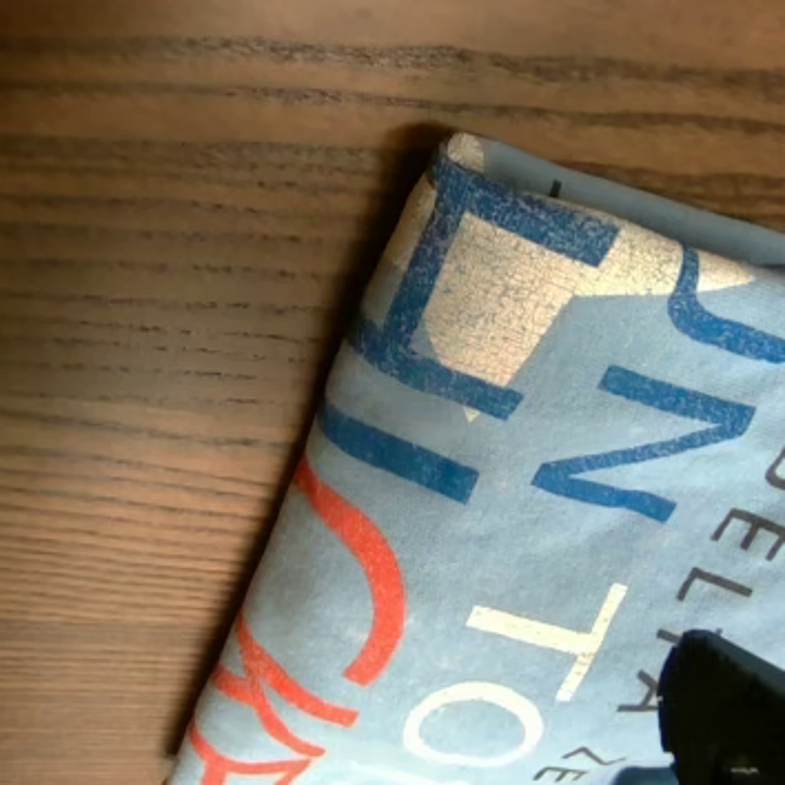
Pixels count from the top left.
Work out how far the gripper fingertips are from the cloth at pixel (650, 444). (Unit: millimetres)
87
